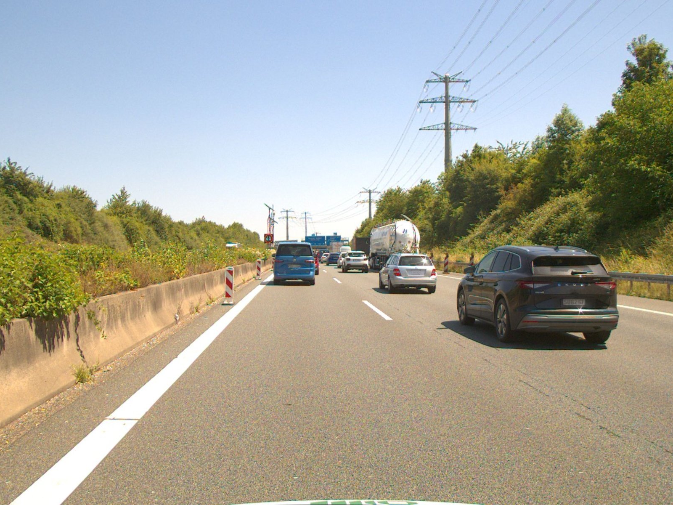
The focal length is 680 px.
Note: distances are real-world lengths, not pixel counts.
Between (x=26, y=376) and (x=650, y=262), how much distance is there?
2742 centimetres

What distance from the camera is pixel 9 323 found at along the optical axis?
5.83 metres

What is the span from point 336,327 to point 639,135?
27.8 meters

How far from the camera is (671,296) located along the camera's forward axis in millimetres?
23168

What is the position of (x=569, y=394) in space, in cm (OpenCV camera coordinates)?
(250, 145, 731)

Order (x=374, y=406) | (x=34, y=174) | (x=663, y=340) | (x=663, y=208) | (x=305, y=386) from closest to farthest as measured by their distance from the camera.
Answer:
1. (x=374, y=406)
2. (x=305, y=386)
3. (x=663, y=340)
4. (x=663, y=208)
5. (x=34, y=174)

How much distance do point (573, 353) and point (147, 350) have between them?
21.2 ft

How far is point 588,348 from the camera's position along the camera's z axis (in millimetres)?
10871

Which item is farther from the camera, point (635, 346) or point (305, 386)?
point (635, 346)

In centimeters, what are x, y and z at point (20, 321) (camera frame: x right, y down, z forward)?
(-299, 62, 639)

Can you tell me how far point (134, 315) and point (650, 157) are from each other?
31962 millimetres

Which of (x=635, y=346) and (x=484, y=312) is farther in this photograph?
(x=484, y=312)

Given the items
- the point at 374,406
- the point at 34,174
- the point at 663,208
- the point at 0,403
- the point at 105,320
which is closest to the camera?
the point at 0,403

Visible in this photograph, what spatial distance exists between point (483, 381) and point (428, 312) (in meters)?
8.85

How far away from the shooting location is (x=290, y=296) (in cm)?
2285

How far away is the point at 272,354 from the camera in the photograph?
33.0ft

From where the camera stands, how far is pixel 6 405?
19.1 feet

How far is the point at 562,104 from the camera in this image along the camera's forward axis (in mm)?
59935

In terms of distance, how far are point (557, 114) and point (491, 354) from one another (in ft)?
180

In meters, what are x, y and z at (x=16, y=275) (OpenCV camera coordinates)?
(-2.82, 0.20, 5.96)

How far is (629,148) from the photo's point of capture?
119 ft

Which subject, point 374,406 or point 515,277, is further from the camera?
point 515,277

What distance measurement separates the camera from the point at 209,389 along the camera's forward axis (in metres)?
7.48
